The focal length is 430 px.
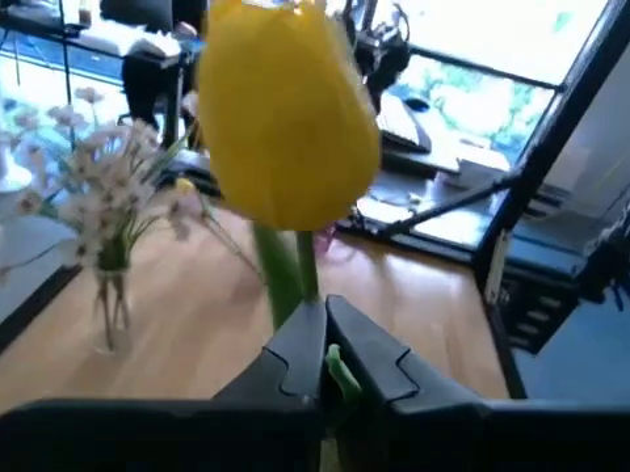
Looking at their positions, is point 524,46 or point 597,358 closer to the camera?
point 597,358

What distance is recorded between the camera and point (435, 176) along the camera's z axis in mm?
1287

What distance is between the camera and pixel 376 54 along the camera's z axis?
70.5 centimetres

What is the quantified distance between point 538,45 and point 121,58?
9.684ft

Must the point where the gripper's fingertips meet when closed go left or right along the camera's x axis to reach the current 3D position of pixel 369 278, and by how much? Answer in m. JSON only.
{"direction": "right", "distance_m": 0.103}

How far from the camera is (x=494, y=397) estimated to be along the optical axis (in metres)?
0.681

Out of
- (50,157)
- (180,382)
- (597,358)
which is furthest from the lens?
(597,358)

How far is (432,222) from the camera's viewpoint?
3.483 feet

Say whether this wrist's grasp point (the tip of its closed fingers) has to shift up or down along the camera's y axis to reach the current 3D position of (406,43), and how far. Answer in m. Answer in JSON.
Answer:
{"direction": "up", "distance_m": 0.391}

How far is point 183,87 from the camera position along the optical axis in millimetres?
2338

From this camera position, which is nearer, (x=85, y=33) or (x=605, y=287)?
(x=605, y=287)

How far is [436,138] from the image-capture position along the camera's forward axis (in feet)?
4.793

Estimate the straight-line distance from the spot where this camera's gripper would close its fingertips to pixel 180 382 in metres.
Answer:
0.516

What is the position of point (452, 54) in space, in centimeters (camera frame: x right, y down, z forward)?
(105.8, -141.1, 336.9)

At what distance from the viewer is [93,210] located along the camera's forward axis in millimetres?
383

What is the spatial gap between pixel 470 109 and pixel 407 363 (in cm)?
383.6

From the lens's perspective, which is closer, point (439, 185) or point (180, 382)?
point (180, 382)

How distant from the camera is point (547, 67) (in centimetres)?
333.9

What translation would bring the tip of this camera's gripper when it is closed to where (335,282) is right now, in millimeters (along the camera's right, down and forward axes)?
(34, 69, 707)

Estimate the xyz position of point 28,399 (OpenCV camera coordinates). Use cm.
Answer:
(-34.6, 19.7, 48.4)

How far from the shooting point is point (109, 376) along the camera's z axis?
535 mm

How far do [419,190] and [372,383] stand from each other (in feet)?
3.961

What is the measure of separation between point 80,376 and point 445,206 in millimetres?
737

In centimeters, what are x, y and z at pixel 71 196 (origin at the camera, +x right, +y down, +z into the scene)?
(-23.0, -3.8, 38.6)

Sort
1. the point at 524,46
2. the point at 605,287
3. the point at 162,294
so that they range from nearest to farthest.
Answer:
the point at 162,294
the point at 605,287
the point at 524,46

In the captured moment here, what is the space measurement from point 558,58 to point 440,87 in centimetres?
85.3

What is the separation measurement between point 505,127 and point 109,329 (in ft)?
12.067
